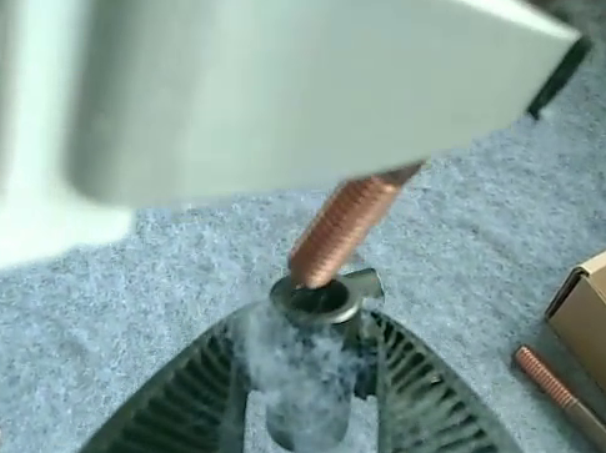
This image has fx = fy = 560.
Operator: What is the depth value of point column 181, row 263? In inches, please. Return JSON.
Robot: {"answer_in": 10}
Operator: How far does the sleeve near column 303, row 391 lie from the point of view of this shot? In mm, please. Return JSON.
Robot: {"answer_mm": 108}
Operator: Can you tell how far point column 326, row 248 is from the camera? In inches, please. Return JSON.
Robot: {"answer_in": 4}
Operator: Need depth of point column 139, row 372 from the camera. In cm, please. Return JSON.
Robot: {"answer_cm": 23}
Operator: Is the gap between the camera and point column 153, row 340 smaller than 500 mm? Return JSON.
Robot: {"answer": true}
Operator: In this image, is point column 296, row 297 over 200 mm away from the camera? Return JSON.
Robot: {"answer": false}
